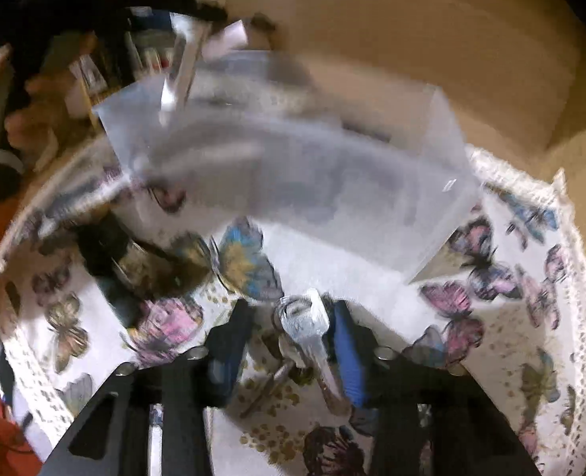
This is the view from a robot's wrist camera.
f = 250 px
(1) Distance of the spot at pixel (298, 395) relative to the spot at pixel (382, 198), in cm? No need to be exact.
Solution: Approximately 10cm.
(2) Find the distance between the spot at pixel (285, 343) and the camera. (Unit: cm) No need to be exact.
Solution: Maybe 11cm.
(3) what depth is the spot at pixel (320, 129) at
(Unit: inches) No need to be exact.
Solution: Roughly 4in.
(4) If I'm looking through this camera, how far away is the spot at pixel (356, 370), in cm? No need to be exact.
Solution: Roughly 7cm.
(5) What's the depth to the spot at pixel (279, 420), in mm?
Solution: It's roughly 88mm from the lens.
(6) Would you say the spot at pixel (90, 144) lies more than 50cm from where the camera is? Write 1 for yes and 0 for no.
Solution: 0
